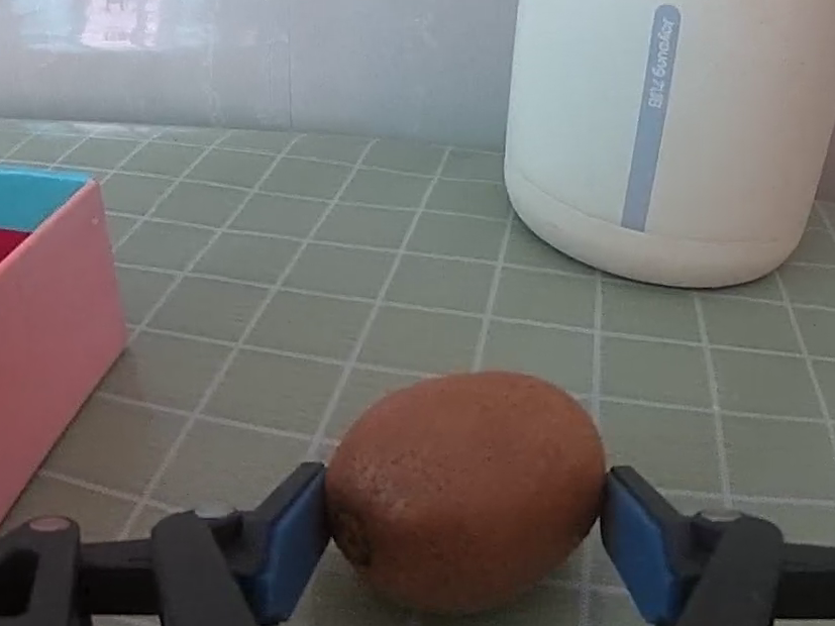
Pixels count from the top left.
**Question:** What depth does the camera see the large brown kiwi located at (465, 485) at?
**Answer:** about 11.9 centimeters

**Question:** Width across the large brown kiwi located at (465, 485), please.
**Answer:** about 4.7 centimeters

